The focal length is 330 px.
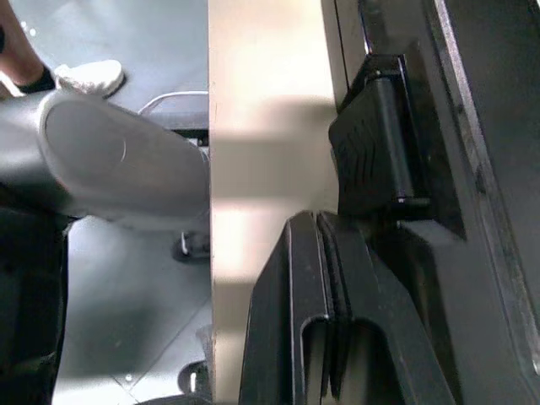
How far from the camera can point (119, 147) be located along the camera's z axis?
0.260 m

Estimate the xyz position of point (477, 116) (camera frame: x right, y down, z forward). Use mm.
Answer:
(49, -20, 76)

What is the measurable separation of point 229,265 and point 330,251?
3.7 cm

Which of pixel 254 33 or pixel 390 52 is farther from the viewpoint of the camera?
pixel 254 33

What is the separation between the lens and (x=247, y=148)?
0.365 ft

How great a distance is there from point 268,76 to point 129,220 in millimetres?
227

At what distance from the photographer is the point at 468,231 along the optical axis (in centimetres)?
6.9

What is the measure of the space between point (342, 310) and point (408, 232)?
0.081 feet

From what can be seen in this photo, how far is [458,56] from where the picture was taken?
0.082m

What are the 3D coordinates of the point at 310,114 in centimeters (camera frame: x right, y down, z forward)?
(1.5, -3.0, 11.5)

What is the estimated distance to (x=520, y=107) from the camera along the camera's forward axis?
3.11 inches

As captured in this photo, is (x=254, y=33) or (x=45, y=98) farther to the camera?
(x=45, y=98)

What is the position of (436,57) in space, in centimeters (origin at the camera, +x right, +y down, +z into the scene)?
(4.2, -3.6, 8.1)

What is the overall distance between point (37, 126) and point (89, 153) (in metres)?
0.036

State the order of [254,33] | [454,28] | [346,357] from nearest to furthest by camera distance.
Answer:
[346,357], [454,28], [254,33]

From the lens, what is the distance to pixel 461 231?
6.9cm

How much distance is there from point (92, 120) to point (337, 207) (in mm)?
215

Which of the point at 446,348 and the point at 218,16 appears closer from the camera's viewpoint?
the point at 446,348

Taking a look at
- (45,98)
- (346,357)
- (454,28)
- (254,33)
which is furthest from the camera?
(45,98)

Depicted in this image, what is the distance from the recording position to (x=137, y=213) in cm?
29.6

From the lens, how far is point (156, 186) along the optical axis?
0.962ft

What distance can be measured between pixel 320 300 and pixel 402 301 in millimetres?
15

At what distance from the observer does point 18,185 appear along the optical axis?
223mm
